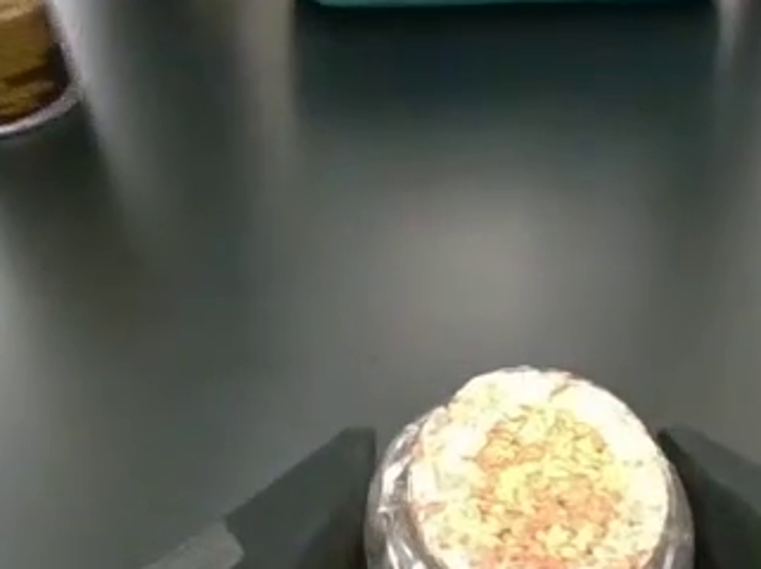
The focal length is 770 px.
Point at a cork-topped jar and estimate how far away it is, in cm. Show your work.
Location: (529, 520)
Opposite edges: (368, 555), (691, 555)
Apparent size = 691 - 368 = 323 px
True size: about 3.6 cm
Distance from the camera = focal length * true size / apparent size = 770 * 3.6 / 323 = 8.6 cm
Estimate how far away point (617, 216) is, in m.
0.209
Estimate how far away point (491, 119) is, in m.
0.242
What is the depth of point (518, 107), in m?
0.247
